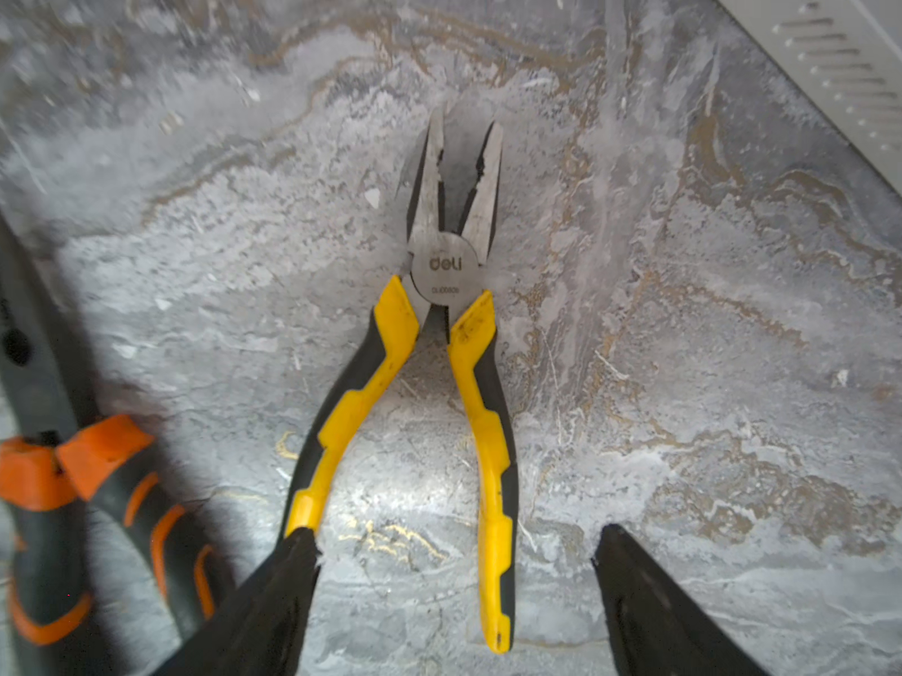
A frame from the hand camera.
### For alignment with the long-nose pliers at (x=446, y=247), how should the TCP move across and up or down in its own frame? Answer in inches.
Left 0.3 in; up 2.2 in

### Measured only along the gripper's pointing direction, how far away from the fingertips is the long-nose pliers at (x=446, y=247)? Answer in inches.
About 2.3 in

